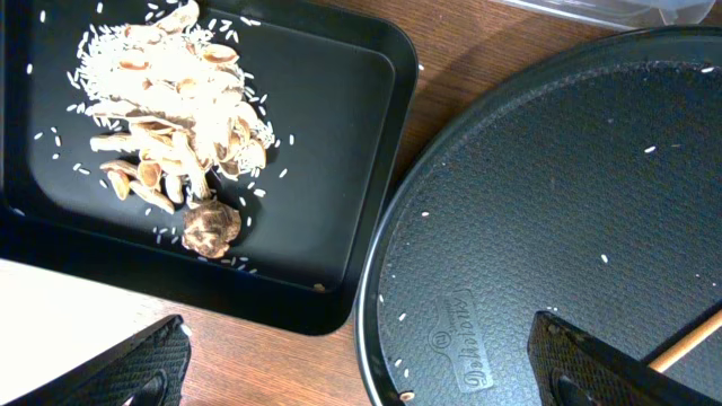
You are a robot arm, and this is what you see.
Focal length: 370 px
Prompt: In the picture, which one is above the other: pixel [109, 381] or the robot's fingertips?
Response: The robot's fingertips

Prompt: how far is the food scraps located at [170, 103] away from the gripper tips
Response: Approx. 0.209 metres

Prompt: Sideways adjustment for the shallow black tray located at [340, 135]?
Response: Left by 0.014 metres

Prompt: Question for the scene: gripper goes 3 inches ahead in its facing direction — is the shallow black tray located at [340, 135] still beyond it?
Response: Yes

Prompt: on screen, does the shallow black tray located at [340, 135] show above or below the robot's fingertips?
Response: Above

